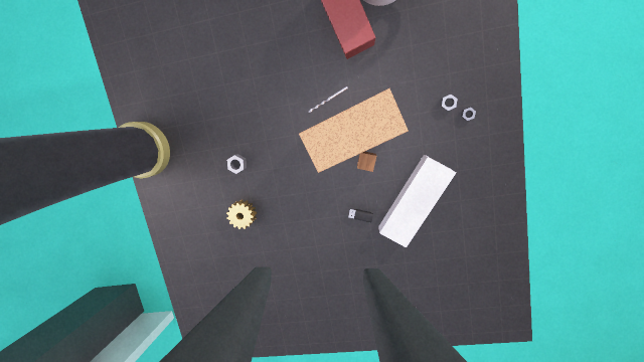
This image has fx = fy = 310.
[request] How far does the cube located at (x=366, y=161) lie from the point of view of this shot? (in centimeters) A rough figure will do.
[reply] ~44 centimeters
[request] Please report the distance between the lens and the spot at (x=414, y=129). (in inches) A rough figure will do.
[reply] ~18 inches
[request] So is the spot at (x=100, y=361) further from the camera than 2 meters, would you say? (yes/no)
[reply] no
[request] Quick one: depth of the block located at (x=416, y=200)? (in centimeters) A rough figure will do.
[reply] ~44 centimeters
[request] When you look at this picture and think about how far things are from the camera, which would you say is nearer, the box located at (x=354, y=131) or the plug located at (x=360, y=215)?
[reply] the box
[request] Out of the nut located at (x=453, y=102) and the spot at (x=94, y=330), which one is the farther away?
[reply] the spot at (x=94, y=330)
